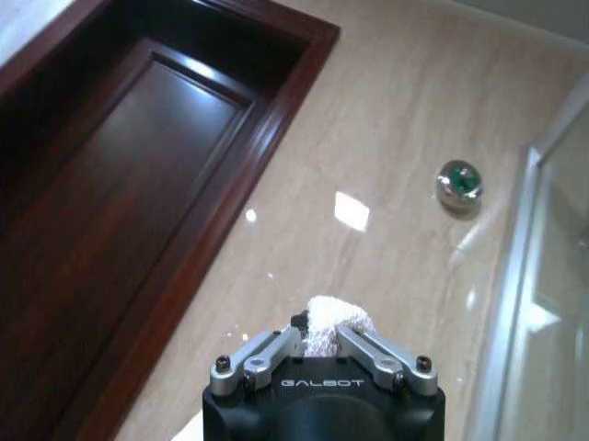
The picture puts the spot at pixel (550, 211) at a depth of 54.8 cm.
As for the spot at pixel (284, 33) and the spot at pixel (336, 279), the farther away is the spot at pixel (284, 33).
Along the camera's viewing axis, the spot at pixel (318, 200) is 64.7 cm out.
